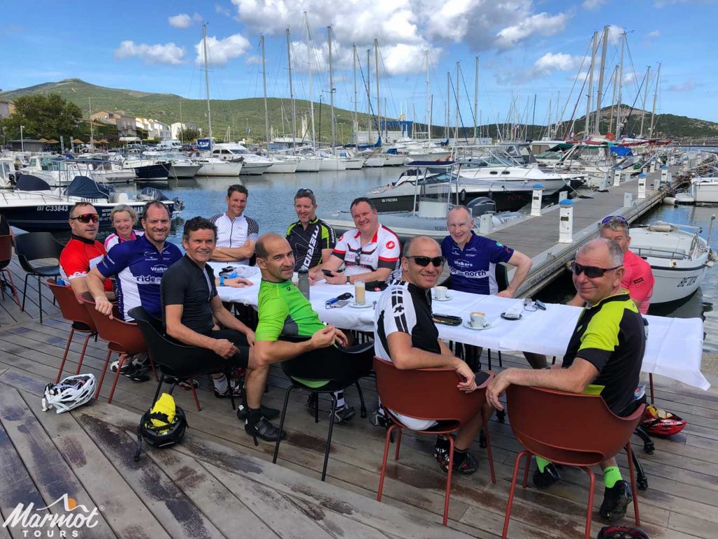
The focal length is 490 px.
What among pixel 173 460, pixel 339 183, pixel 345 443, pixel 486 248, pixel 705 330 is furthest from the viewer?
pixel 339 183

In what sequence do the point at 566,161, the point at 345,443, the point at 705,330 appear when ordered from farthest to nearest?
1. the point at 566,161
2. the point at 705,330
3. the point at 345,443

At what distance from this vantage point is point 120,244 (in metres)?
3.59

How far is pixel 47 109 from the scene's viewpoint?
64.6m

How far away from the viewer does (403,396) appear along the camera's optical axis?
236 centimetres

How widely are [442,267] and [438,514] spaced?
123 cm

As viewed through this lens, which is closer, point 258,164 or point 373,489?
point 373,489

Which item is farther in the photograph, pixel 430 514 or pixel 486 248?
pixel 486 248

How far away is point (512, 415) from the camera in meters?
2.28

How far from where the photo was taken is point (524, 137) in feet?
208

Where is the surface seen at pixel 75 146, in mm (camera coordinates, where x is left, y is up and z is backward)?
(37764, 16385, -64625)

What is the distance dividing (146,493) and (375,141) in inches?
2672

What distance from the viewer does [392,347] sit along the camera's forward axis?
2.27 m

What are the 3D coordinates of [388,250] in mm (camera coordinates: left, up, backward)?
(-266, 166, -4328)

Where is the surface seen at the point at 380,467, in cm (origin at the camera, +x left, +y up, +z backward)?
(-12, -115, -281)

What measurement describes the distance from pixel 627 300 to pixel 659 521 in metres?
1.15

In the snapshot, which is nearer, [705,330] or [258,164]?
[705,330]

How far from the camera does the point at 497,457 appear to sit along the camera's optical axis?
2.92m

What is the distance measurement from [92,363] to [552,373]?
398cm

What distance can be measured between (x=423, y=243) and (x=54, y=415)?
2.44 m

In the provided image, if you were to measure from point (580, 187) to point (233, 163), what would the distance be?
28.5 m

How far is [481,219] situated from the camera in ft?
38.3

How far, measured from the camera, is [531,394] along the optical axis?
6.88ft
